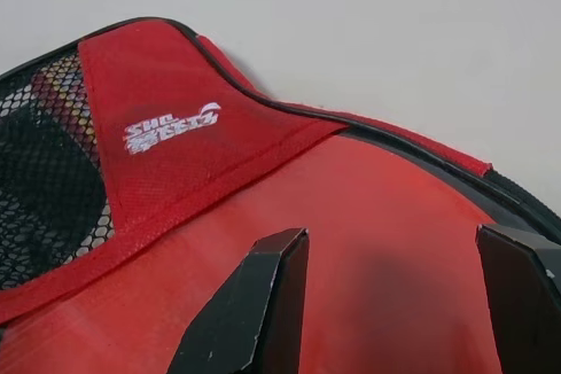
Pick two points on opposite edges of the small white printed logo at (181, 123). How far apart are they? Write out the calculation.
Physical size ~ 3.6 cm
Endpoints: (125, 142), (216, 112)
Apparent size = sqrt((216 - 125)**2 + (142 - 112)**2) = 96 px
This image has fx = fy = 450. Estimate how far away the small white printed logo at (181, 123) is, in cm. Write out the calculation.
Distance = focal length * physical size / apparent size = 450 * 3.6 / 96 = 16.9 cm
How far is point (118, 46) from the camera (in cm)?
20.9
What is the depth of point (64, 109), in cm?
19.0
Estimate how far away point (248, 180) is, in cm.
15.4
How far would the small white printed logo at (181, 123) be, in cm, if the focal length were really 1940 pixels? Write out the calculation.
Distance = focal length * physical size / apparent size = 1940 * 3.6 / 96 = 72.8 cm
